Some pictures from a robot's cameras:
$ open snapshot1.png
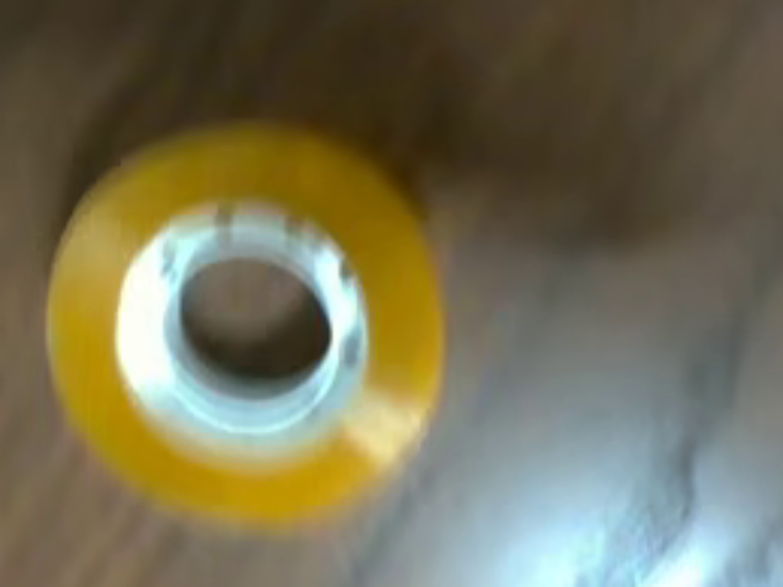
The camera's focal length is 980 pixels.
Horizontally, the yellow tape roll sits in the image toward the left.
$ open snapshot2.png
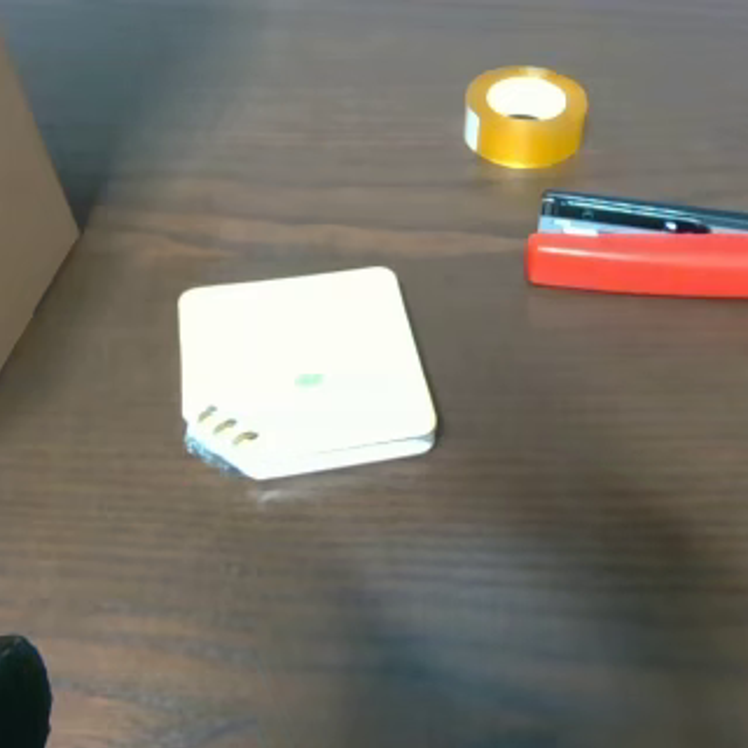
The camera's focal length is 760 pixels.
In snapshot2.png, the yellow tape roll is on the right.
